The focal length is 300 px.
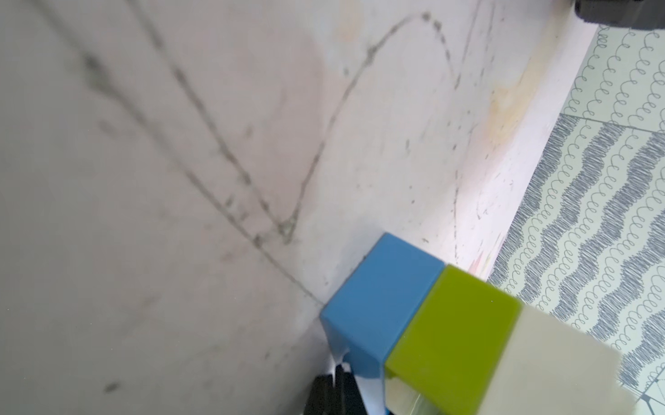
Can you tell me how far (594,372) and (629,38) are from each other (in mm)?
581

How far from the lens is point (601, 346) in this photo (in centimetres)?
6.3

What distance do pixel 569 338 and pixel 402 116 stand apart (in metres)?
0.060

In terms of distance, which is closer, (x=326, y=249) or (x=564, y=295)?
(x=326, y=249)

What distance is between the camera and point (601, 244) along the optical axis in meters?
0.488

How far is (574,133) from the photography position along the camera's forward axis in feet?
1.609

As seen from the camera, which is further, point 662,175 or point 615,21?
point 662,175

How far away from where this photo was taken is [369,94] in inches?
2.41

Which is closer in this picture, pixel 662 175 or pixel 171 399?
pixel 171 399

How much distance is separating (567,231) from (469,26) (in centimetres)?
56.6

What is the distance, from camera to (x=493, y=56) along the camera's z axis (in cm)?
11.3

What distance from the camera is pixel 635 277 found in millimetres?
466

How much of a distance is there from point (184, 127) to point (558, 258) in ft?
2.128

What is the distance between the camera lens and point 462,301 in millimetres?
74

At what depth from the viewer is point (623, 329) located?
48.5 cm

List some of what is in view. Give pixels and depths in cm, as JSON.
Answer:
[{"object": "blue brick", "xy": [378, 298], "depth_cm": 7.8}, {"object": "lime green brick", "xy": [450, 345], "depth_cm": 6.8}, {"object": "white brick", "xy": [549, 393], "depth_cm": 5.9}]

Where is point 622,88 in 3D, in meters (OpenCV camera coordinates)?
(0.421, -0.161, 0.447)

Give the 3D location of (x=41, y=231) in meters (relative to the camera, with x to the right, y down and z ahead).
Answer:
(-0.027, 0.002, 0.028)
